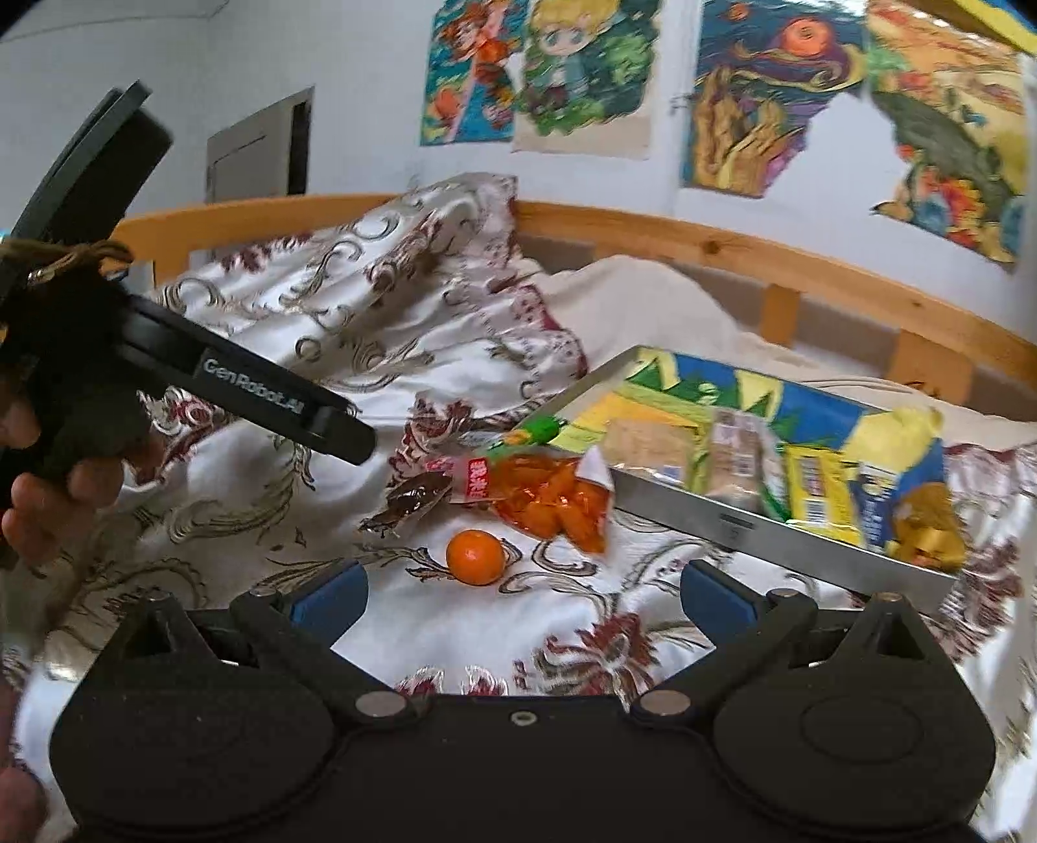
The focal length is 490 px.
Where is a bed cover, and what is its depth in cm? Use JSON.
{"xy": [415, 308], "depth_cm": 53.9}
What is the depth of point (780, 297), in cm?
54.1
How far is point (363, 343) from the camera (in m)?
0.492
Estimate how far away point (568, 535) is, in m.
0.319
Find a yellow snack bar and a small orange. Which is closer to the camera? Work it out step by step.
Yellow snack bar: at (818, 493), depth ≈ 30.9 cm
Small orange: at (473, 551), depth ≈ 26.9 cm
Comparison: 26.9 < 30.9
Closer: small orange
